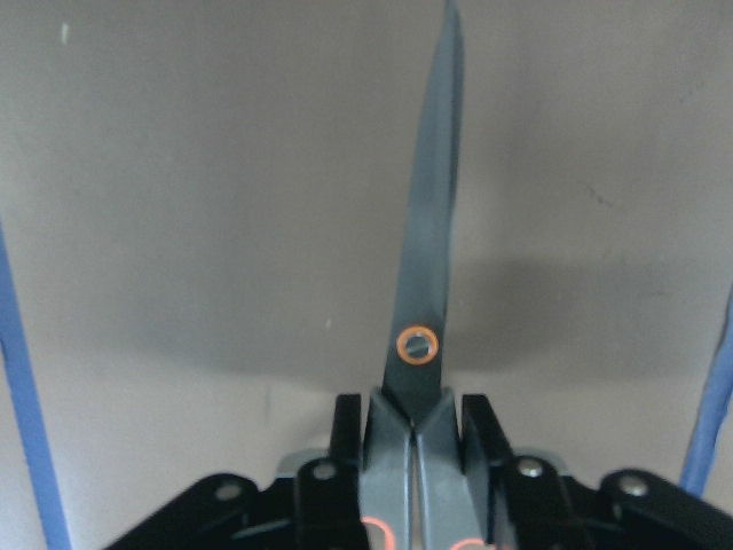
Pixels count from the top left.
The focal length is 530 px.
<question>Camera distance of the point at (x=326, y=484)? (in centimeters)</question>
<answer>~11.0 cm.</answer>
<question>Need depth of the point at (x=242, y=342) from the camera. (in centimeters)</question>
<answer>~17.8 cm.</answer>
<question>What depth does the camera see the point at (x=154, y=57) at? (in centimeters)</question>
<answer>~15.3 cm.</answer>
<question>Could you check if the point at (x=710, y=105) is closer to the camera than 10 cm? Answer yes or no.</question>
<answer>No.</answer>
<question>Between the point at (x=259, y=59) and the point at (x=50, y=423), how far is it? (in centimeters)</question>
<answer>~14.6 cm.</answer>
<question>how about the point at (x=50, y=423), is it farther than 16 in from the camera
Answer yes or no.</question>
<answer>No.</answer>
